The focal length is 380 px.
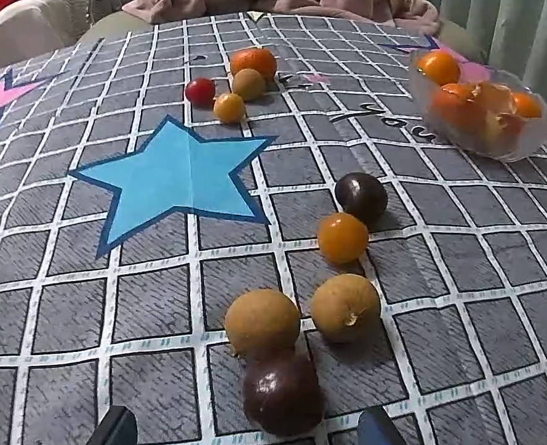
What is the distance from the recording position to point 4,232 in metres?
0.183

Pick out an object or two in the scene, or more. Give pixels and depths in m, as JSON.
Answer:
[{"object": "dark plum", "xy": [282, 393], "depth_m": 0.107}]

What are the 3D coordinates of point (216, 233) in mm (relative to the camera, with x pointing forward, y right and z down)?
(182, -27, 5)

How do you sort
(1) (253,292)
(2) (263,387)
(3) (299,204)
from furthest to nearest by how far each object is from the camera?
(3) (299,204), (1) (253,292), (2) (263,387)

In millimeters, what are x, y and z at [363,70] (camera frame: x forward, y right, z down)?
(360, 91, -158)

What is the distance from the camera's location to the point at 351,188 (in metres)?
0.185

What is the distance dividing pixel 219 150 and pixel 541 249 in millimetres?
209

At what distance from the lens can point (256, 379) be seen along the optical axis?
0.111 m

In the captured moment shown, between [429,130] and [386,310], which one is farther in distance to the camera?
[429,130]

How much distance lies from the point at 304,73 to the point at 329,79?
0.023 metres

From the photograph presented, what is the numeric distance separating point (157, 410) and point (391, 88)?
0.327 meters

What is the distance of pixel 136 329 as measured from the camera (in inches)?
5.55

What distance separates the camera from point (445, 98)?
9.57 inches

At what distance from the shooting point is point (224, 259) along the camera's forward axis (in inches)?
6.70

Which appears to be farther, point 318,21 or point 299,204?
point 318,21

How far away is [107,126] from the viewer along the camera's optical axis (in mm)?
268

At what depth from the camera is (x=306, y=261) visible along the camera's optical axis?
172 mm

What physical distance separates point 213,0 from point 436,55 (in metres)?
0.672
